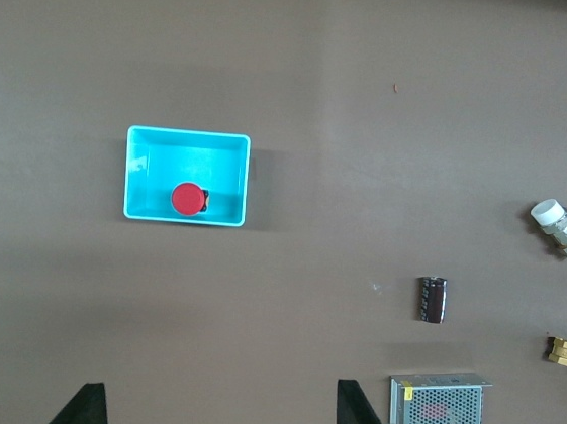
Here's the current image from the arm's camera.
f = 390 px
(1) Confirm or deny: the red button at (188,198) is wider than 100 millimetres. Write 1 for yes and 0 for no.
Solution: 0
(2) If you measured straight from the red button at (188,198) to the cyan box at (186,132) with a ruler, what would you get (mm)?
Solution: 79 millimetres
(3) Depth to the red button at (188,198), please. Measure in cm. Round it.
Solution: 46 centimetres
